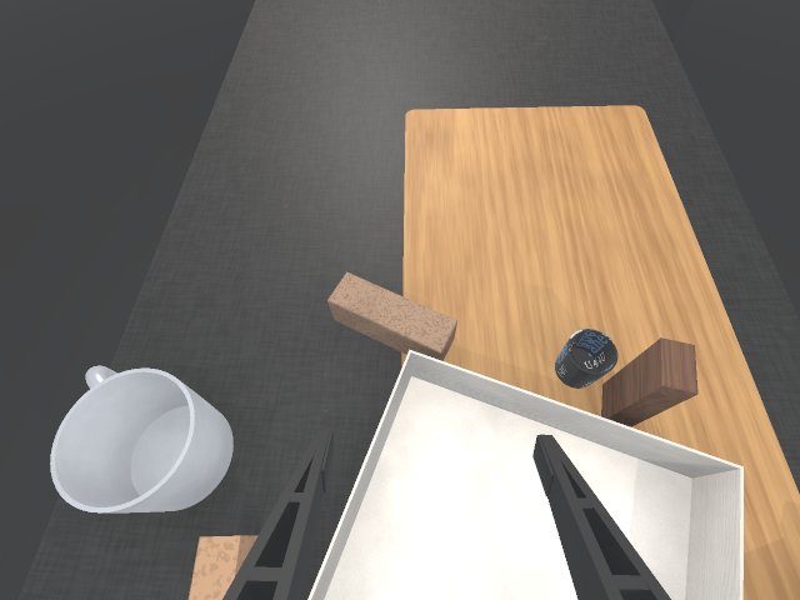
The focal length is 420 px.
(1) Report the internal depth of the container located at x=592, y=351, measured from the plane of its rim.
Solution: approximately 2.7 centimeters
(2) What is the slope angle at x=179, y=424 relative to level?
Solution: approximately 0°
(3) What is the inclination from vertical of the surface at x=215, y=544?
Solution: approximately 88°
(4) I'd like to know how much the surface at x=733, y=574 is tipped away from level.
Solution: approximately 89°
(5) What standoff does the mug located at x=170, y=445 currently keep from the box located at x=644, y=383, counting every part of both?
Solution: approximately 24.1 centimeters
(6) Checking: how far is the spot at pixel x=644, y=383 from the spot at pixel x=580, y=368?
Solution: approximately 3.9 centimeters
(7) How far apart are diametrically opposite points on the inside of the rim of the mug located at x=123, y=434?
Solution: approximately 7.0 centimeters
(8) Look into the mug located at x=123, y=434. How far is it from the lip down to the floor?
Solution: approximately 6.1 centimeters
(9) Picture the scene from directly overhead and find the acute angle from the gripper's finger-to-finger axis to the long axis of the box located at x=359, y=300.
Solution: approximately 27°
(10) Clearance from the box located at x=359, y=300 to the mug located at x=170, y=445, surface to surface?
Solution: approximately 9.9 centimeters
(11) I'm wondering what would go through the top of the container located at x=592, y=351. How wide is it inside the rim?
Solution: approximately 2.9 centimeters
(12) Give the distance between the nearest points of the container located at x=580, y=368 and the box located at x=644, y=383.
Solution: approximately 0.5 centimeters
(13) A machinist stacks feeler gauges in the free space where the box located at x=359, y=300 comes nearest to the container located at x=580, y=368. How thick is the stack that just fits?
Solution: approximately 7.1 centimeters
